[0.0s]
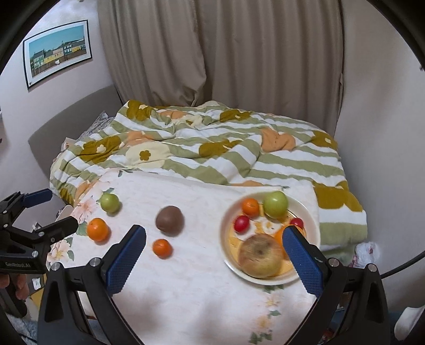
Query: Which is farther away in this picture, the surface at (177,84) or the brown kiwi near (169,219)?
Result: The surface at (177,84) is the farther one.
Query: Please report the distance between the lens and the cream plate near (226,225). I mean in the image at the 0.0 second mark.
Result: About 312 millimeters.
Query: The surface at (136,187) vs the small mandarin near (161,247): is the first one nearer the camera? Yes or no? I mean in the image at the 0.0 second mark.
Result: No.
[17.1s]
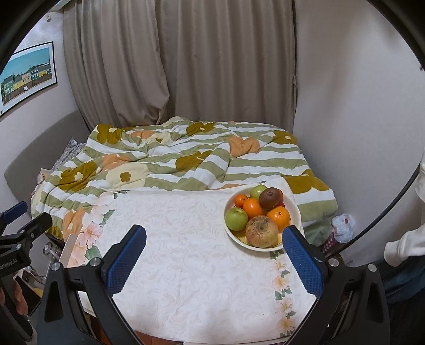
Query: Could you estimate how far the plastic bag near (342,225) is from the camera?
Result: 617 millimeters from the camera.
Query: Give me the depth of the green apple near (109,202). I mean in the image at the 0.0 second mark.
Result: Around 343 millimeters.
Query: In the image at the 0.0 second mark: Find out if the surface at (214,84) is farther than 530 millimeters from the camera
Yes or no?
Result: Yes.
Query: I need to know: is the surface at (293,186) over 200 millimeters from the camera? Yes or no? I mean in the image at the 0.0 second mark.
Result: Yes.
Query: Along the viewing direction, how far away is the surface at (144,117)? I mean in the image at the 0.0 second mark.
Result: The surface at (144,117) sits about 1036 millimeters away.
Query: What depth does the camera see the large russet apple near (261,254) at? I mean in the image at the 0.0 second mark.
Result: Roughly 214 millimeters from the viewpoint.
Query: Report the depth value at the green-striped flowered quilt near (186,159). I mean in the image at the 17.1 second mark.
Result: 892 millimeters.
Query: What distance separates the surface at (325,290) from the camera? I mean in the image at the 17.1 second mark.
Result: 47 millimeters, roughly.
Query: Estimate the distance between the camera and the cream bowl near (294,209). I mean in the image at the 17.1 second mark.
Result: 386 millimeters.
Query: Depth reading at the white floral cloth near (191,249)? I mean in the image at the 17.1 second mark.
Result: 356 millimeters.
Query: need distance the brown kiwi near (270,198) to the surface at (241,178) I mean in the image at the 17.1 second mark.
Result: I'd say 449 millimeters.
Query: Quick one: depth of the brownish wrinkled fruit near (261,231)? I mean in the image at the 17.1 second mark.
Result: Close to 311 millimeters.
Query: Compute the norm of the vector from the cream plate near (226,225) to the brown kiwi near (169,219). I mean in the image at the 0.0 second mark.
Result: 112 millimeters or so.
